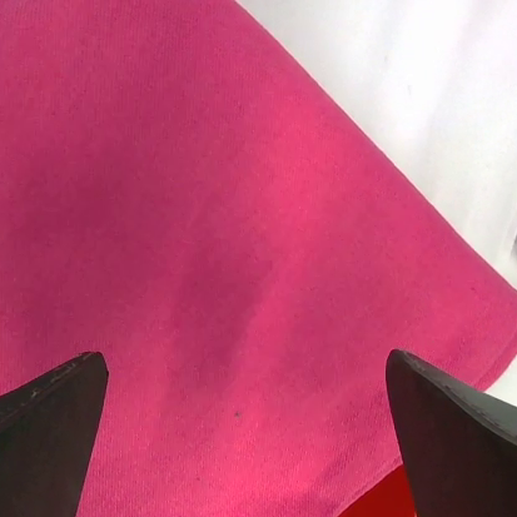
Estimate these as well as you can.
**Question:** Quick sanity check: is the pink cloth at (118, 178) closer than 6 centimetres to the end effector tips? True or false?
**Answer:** False

